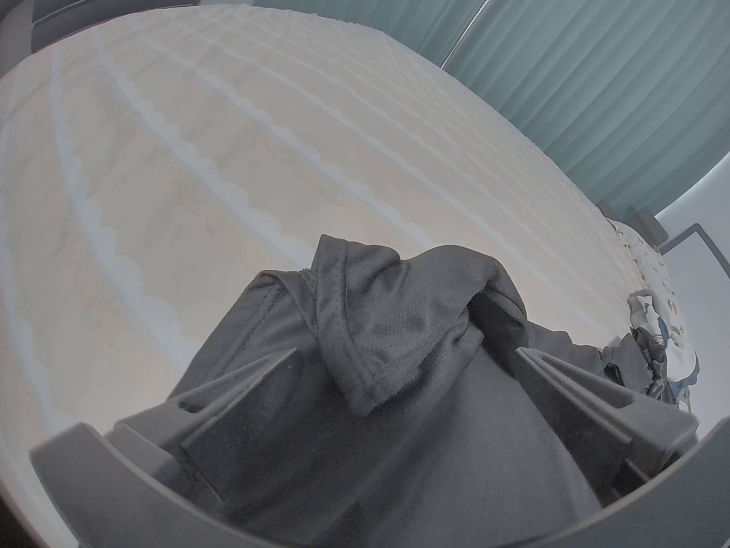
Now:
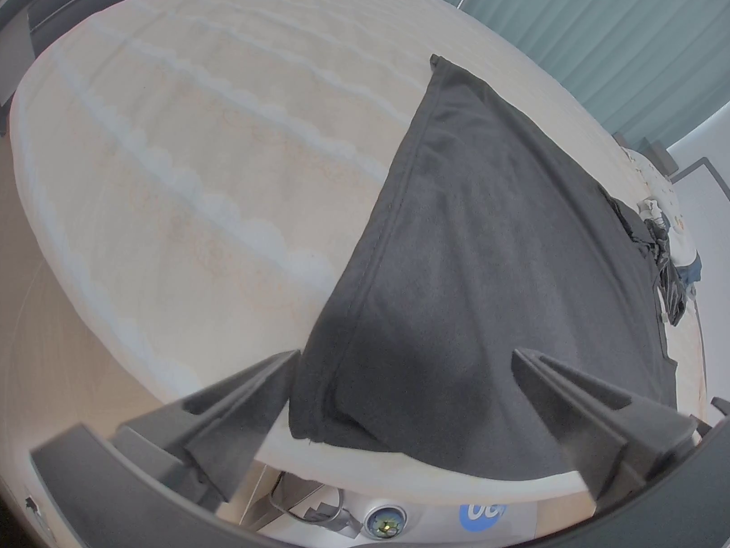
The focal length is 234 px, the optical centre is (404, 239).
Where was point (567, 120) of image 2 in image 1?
[548, 206]
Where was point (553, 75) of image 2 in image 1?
[537, 141]
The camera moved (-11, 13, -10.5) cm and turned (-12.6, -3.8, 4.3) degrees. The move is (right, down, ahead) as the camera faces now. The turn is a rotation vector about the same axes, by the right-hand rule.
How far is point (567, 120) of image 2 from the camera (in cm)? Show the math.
In image 1: (548, 206)
Lens distortion: too large to triangulate
Depth ≈ 49.6 cm
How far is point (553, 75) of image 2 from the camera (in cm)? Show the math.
In image 1: (537, 141)
Lens distortion: too large to triangulate
Depth ≈ 109.9 cm
